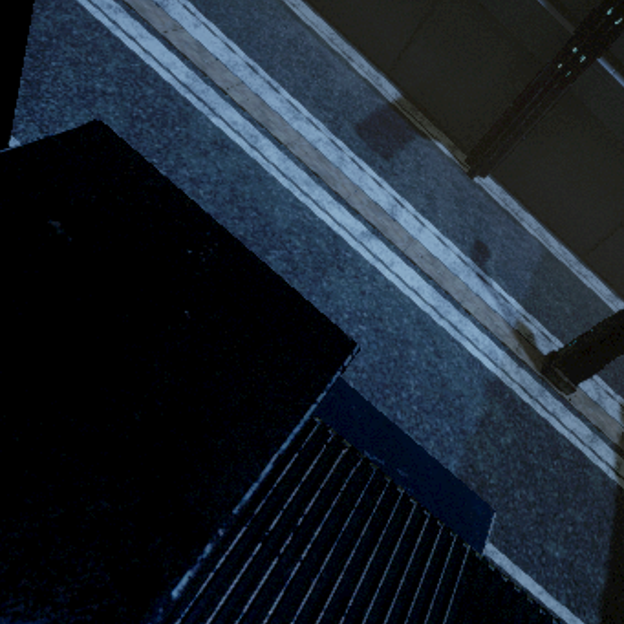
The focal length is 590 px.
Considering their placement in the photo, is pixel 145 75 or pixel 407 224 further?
pixel 407 224

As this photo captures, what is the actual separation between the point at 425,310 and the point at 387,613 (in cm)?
751

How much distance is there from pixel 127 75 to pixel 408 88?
6851 mm

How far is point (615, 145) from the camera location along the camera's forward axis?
1189cm

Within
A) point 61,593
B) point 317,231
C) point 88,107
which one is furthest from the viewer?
point 317,231

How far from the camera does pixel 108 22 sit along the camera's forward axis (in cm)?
922

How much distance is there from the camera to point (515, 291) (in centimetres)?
1072

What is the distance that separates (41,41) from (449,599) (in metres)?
8.63

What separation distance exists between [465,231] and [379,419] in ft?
31.1

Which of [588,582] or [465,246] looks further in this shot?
[465,246]

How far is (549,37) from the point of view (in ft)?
37.5

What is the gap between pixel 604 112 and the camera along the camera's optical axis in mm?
11544

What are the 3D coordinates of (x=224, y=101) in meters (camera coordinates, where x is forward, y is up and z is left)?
(9.59, 3.17, 1.28)

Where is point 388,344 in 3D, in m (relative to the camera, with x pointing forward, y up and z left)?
(7.99, -0.49, -1.09)

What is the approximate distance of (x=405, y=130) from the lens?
12.3 meters

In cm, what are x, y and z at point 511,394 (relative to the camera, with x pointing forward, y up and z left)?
(874, -130, -312)

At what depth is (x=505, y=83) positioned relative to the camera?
40.6 feet

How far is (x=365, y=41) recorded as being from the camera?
1337 centimetres

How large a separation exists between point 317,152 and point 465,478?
580 cm

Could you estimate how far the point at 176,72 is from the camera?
30.7ft

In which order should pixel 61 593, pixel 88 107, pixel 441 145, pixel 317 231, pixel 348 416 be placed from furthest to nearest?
pixel 441 145 > pixel 317 231 > pixel 88 107 > pixel 348 416 > pixel 61 593

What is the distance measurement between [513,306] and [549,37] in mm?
5322

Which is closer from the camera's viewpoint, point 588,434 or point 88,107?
point 88,107
